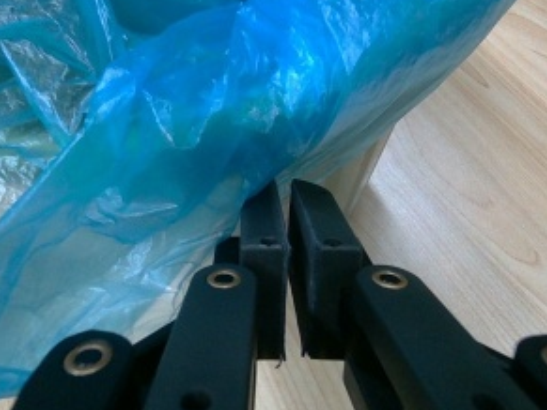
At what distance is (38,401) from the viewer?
0.161 feet

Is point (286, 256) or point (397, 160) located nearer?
point (286, 256)

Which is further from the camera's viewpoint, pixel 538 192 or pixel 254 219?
pixel 538 192

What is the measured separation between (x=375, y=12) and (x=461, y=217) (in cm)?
20.8

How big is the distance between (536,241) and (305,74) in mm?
231

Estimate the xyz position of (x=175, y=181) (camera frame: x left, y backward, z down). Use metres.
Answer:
(0.024, -0.097, -0.006)

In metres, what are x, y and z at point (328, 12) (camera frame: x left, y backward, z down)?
(-0.012, -0.094, -0.045)

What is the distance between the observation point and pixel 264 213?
0.092m

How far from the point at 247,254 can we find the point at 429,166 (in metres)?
0.237

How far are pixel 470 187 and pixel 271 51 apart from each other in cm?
22.5

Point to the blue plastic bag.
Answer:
(125, 140)

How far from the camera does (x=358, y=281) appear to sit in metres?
0.073

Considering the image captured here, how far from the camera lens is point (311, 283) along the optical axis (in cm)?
7.9

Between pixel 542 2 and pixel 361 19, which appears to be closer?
pixel 361 19

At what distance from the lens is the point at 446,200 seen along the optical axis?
27.4 cm

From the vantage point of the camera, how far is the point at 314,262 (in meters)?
0.078

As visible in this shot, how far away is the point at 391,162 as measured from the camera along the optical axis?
0.289 meters

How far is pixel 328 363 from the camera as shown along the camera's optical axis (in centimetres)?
24.0
